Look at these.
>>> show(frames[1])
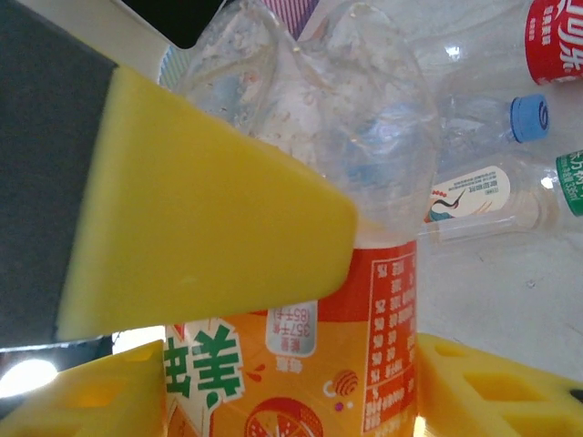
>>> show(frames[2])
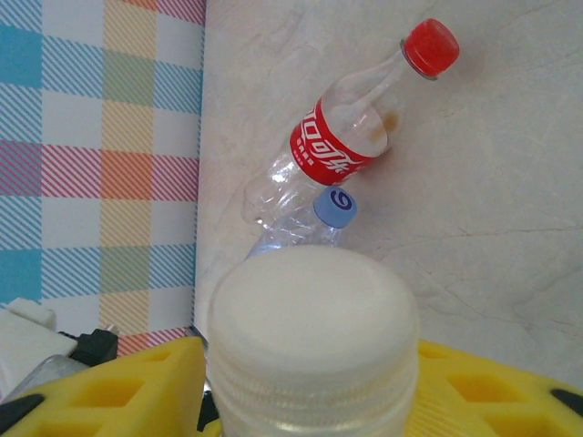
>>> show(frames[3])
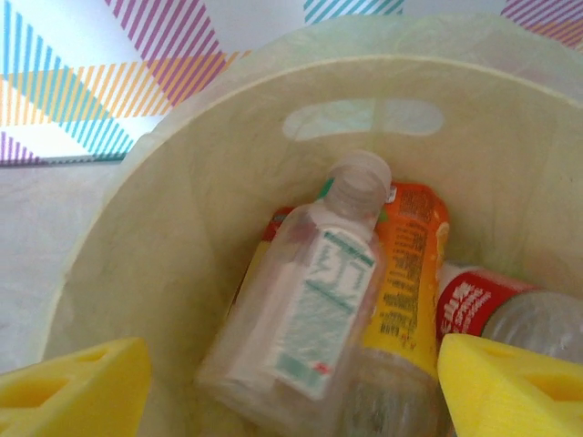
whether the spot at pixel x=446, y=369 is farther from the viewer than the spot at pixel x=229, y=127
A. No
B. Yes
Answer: A. No
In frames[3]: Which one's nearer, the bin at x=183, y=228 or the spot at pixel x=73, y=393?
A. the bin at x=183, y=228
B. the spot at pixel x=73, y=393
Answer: B. the spot at pixel x=73, y=393
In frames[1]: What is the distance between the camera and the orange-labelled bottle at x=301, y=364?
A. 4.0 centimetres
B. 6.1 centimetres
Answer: B. 6.1 centimetres
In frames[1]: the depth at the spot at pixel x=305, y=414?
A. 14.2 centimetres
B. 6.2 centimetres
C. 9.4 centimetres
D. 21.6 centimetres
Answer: B. 6.2 centimetres
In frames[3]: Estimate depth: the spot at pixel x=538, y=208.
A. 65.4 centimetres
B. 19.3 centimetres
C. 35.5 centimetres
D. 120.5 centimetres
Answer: B. 19.3 centimetres
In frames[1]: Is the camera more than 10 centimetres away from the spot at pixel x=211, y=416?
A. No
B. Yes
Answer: A. No
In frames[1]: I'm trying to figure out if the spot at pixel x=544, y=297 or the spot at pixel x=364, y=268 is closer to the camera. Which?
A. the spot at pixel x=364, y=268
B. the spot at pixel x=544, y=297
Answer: A. the spot at pixel x=364, y=268
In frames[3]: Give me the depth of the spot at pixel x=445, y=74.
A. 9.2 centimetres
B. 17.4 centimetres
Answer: B. 17.4 centimetres
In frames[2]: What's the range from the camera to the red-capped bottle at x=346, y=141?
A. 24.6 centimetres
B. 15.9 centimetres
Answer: A. 24.6 centimetres
